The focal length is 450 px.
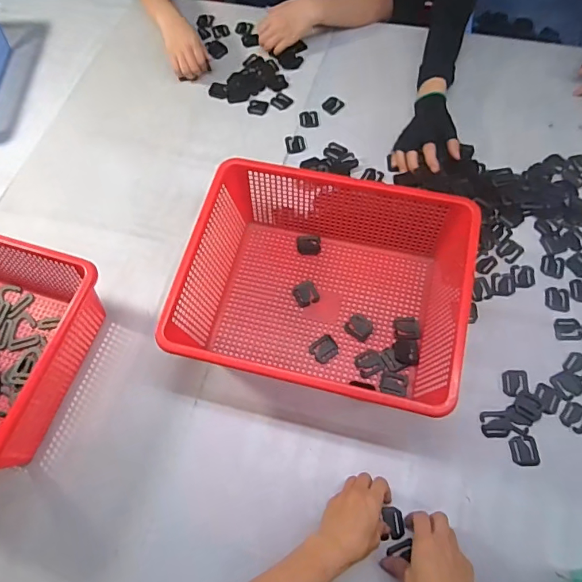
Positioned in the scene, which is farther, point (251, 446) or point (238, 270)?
point (238, 270)

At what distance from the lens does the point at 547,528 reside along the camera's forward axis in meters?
0.56

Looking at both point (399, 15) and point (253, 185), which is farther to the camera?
point (399, 15)

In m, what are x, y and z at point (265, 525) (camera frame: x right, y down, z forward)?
(-0.033, 0.304, 0.564)

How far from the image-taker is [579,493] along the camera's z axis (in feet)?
1.89

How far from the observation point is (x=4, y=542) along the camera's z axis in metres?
0.58

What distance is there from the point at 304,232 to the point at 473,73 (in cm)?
44.7

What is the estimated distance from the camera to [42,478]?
1.989ft

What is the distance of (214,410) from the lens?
642mm

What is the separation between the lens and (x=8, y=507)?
594mm

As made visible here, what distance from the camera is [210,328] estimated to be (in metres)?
0.69

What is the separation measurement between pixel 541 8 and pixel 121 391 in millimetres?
1212

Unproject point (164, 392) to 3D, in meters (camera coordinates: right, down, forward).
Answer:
(-0.189, 0.152, 0.656)

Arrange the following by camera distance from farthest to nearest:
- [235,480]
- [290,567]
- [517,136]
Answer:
[517,136] → [235,480] → [290,567]

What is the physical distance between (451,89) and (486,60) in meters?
0.09

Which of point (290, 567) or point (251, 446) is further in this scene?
point (251, 446)

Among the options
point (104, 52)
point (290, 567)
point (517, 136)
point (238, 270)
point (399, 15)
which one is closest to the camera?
point (290, 567)

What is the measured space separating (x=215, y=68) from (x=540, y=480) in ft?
3.03

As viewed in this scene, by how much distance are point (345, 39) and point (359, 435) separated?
0.79m

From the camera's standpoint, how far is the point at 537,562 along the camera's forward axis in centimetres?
54.3

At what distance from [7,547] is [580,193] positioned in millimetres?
1026

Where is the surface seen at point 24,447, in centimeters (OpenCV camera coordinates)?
(-36.8, 21.6, 60.6)

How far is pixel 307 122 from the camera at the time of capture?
86.3 cm
